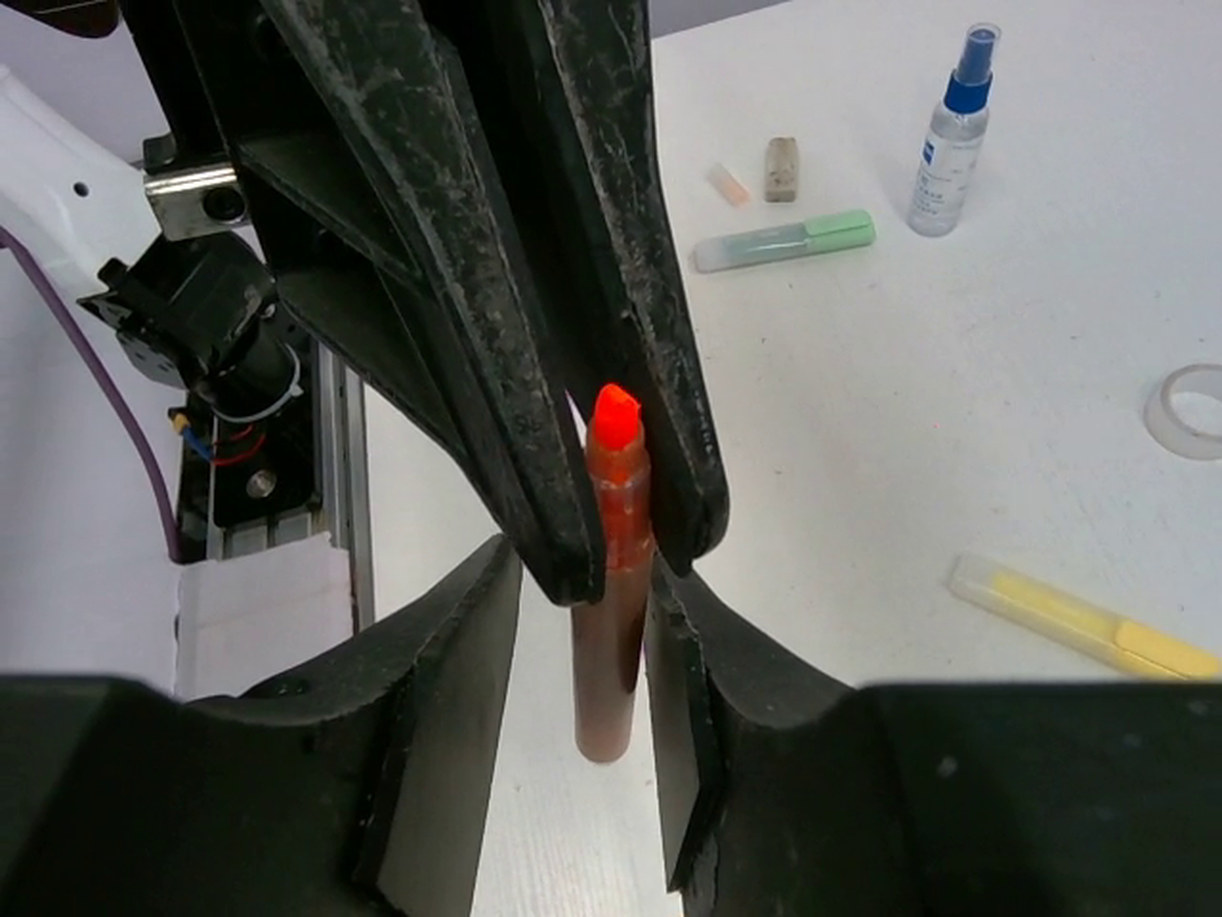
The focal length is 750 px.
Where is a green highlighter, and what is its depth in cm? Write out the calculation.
Position in the image: (842, 230)
Edge pixels: (696, 257), (873, 226)
Apparent size = sqrt((873 - 696)^2 + (257 - 226)^2) = 180 px
True size ≈ 11.7 cm
Depth = focal length * true size / apparent size = 750 * 11.7 / 180 = 48.8 cm
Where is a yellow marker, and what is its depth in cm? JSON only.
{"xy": [1096, 631], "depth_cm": 35.0}
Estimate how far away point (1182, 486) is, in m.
0.389
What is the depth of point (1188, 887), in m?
0.030
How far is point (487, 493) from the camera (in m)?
0.091
